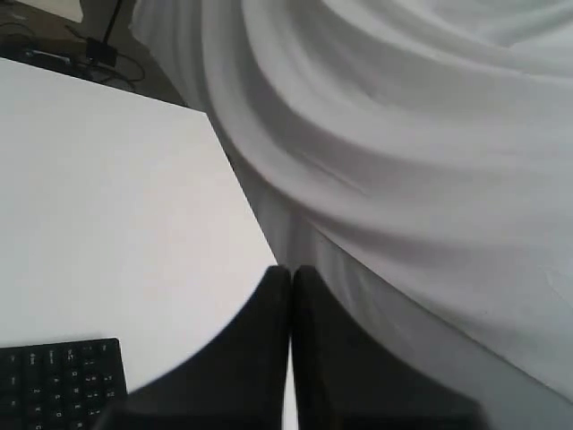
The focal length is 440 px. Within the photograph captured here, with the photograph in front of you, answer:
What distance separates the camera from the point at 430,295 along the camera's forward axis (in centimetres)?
114.9

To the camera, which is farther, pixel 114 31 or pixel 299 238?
pixel 114 31

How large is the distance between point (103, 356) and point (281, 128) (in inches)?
46.64

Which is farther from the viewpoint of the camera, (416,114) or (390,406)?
(416,114)

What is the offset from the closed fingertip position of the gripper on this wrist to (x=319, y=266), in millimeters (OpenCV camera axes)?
(108, 197, 1339)

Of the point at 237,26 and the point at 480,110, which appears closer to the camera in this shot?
the point at 480,110

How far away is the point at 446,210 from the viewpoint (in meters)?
1.125

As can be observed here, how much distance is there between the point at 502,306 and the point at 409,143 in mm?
468

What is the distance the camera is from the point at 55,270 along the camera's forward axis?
595 mm

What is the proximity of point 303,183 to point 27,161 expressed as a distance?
36.84 inches

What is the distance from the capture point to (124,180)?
797mm

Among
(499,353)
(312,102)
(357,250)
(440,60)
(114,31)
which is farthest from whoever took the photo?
(114,31)

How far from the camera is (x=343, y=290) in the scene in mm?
1379

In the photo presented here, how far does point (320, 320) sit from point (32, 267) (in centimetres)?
60.2

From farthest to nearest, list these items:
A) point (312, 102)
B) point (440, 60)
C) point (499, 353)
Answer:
point (312, 102) > point (440, 60) > point (499, 353)

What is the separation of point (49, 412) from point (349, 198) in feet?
3.369

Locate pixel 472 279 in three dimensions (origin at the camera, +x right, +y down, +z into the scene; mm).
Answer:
(450, 199, 1073)

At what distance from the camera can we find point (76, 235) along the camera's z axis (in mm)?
655

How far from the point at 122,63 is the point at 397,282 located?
88.55 inches

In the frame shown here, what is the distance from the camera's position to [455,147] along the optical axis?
1.114 m

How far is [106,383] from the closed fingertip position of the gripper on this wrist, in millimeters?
472

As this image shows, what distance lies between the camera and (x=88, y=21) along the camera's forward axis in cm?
273.4

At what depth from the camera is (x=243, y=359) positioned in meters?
0.070

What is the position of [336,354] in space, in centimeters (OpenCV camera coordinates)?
(0.8, 2.6, 7.2)

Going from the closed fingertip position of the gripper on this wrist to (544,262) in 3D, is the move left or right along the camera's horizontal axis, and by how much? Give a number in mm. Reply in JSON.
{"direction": "right", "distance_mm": 554}

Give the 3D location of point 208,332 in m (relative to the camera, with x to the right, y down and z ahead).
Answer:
(-0.115, 0.201, 0.656)

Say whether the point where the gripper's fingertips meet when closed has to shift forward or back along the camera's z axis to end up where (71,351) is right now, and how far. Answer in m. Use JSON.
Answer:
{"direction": "forward", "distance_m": 0.392}
